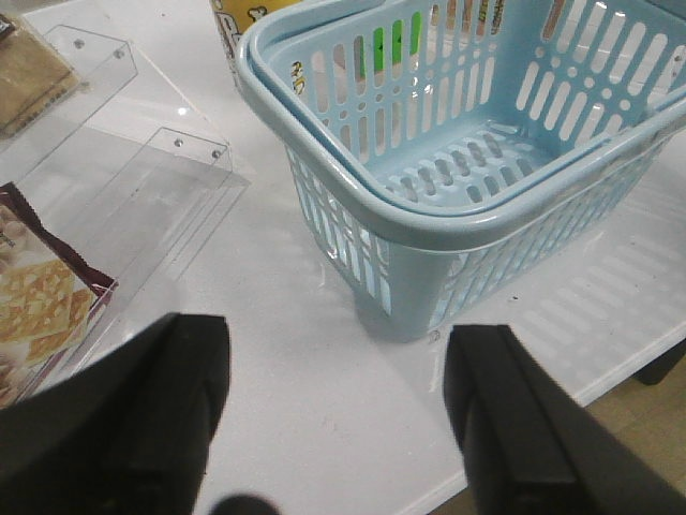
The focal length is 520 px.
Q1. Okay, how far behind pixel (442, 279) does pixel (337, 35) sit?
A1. 7.0 centimeters

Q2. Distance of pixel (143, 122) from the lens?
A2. 59.5 centimeters

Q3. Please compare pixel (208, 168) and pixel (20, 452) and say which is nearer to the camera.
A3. pixel (20, 452)

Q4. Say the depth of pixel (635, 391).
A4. 108.6 centimeters

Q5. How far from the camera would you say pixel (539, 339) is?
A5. 41.5 centimeters

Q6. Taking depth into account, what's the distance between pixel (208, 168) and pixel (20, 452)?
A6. 50.0 centimeters

